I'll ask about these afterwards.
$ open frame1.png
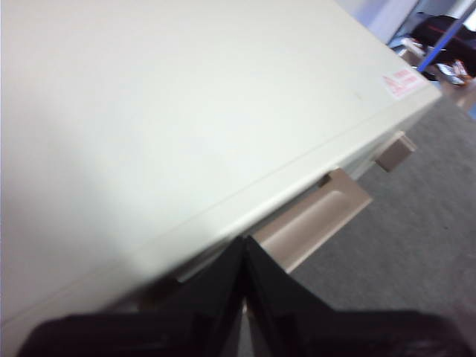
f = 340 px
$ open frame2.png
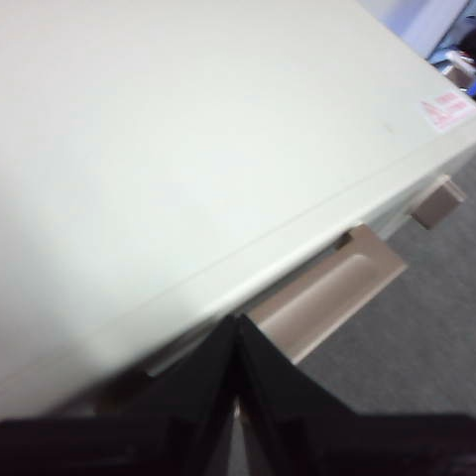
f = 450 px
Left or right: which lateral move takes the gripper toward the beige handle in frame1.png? right
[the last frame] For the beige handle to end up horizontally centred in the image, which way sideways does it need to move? left
